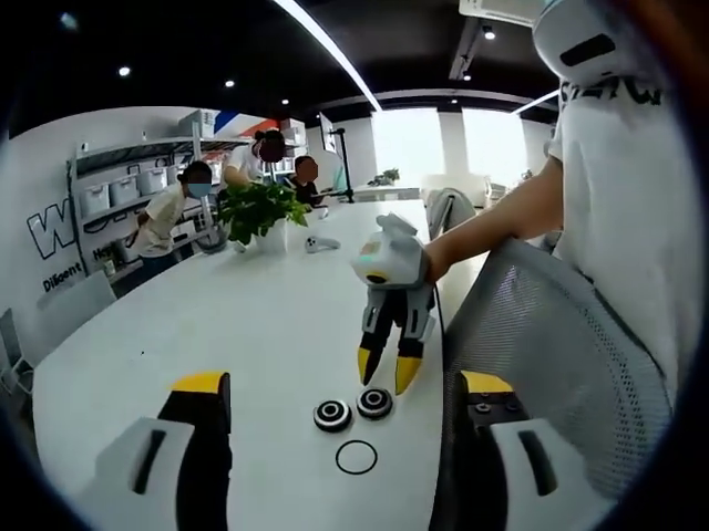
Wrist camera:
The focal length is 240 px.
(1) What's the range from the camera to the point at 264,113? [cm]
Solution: ~351.4 cm.
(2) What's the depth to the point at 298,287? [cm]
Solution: ~58.9 cm.
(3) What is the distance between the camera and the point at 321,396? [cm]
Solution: ~27.5 cm.
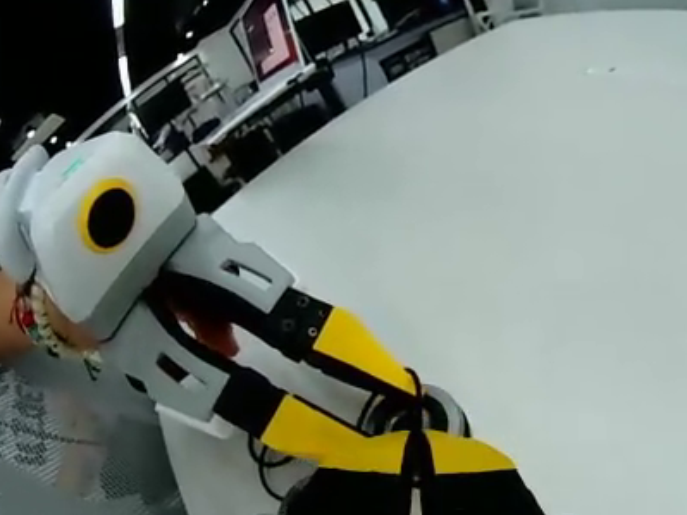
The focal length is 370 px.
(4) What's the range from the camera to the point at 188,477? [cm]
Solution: ~19.1 cm.
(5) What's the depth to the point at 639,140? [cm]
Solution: ~20.1 cm.
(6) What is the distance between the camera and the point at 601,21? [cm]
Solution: ~52.8 cm.
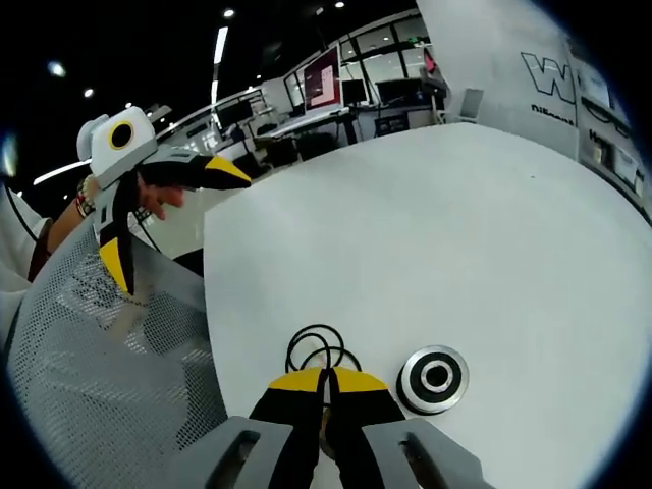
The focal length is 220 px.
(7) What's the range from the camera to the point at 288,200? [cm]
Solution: ~36.5 cm.
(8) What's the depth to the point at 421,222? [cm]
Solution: ~23.2 cm.
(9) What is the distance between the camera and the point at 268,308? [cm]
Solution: ~19.3 cm.
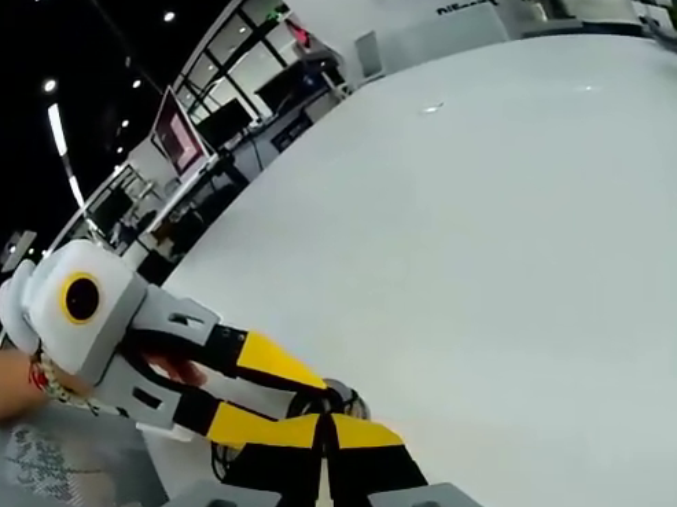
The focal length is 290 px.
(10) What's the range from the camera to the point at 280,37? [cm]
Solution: ~275.7 cm.
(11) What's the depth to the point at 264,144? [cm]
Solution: ~200.8 cm.
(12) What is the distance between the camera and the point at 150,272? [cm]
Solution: ~320.9 cm.
